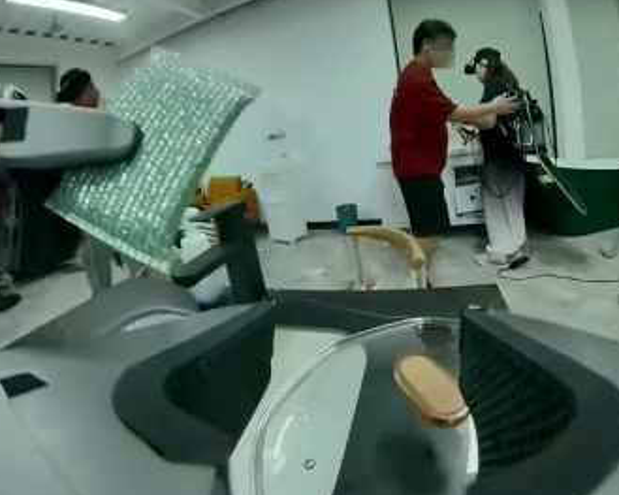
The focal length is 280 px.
The actual distance between point x=260, y=61 and point x=582, y=85 is close to 3.50 meters.
distance from point x=286, y=209 to point x=461, y=247 is roughly 1.75 meters
Between point x=215, y=31 and point x=448, y=72, the one that lies farther from the camera is point x=215, y=31.
